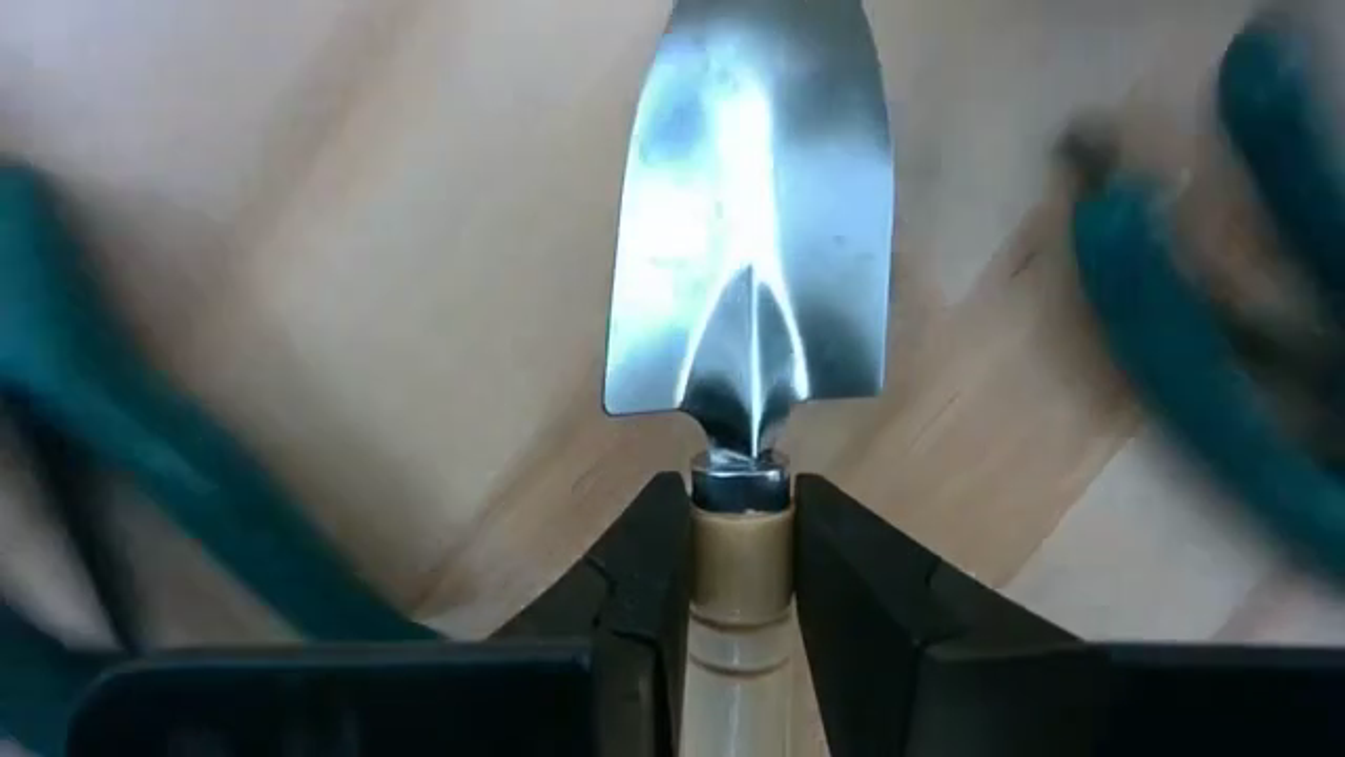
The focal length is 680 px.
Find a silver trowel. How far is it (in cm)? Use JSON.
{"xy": [759, 198], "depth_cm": 9.4}
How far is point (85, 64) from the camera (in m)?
0.09
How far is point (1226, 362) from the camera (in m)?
0.12
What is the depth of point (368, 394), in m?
0.10
